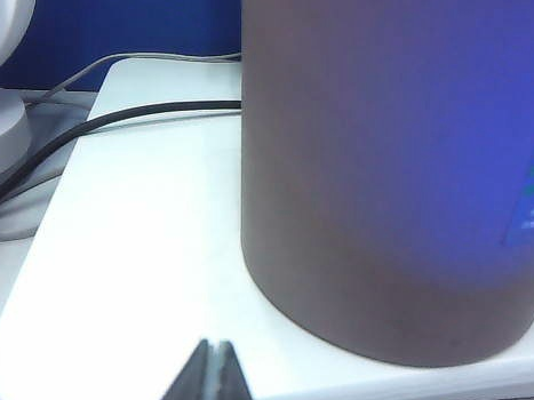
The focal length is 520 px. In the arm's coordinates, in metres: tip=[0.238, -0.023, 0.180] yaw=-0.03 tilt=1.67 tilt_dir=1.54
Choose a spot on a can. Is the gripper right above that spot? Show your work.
Can: pixel (428, 116)
Going straight down, the gripper lands: below the picture
Gap right in the picture ~ 0.062 m
Gap up in the picture ~ 0.090 m
Picture right, in the arm's axes = (cos(yaw), sin(yaw)) = (cos(-0.03), sin(-0.03)) = (1.000, -0.030)
Picture up, in the arm's axes = (-sin(yaw), cos(yaw)) = (0.030, 1.000)
Move = gap right * picture right + gap up * picture up = 0.062 * (1.000, -0.030) + 0.090 * (0.030, 1.000) = (0.065, 0.088) m
Goal = tip + move = (0.238, -0.023) + (0.065, 0.088) = (0.303, 0.065) m
Length of the move = sqrt(0.065**2 + 0.088**2) = 0.109 m
Lined up (within 0.02 m)? 0.109 >= 0.02, so no
